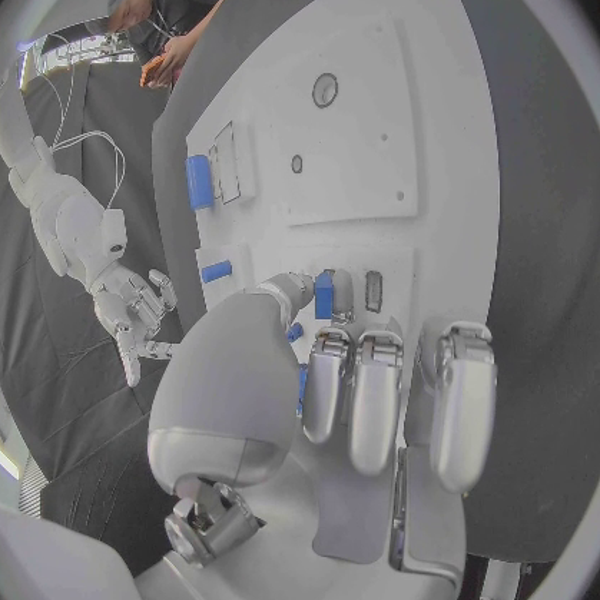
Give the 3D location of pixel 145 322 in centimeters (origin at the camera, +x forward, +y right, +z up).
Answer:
(22.8, -22.4, -2.5)

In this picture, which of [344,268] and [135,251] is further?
[135,251]

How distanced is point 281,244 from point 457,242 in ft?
0.491

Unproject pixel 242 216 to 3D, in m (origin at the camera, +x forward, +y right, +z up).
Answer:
(0.218, -0.068, 0.080)

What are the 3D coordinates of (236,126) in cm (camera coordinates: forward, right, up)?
(16.6, -6.4, 14.5)

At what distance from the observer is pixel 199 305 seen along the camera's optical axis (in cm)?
42.2

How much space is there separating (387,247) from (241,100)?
8.04 inches

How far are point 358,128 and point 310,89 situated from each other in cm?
5.1

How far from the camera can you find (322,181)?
0.437ft

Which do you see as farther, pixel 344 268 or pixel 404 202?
pixel 344 268

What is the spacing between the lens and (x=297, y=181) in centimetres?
14.8

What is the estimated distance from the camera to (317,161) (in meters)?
0.132

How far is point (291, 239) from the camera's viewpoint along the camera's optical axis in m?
0.179

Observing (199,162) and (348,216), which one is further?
(199,162)

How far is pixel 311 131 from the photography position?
0.127 meters

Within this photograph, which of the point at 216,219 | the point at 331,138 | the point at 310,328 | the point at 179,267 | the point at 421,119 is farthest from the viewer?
the point at 179,267

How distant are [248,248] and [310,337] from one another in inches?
4.35

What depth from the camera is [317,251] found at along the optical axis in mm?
154

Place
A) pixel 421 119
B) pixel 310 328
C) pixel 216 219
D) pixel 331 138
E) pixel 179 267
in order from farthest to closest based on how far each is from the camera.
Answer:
pixel 179 267, pixel 216 219, pixel 310 328, pixel 331 138, pixel 421 119

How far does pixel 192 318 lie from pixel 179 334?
91.4cm

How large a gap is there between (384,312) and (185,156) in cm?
42.0

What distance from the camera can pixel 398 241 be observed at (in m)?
0.118

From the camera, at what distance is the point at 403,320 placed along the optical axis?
0.401 feet
